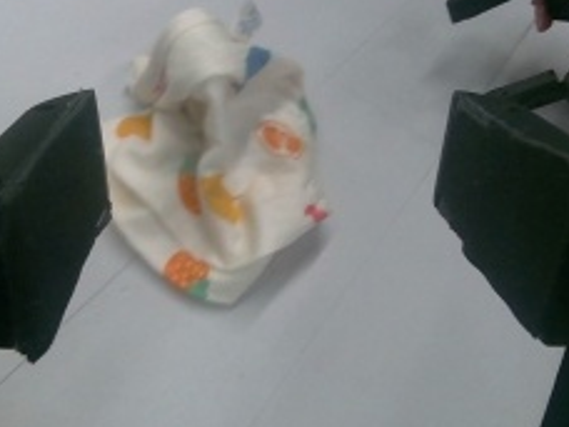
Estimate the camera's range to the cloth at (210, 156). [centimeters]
25.5 cm
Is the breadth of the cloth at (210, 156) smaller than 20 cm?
yes
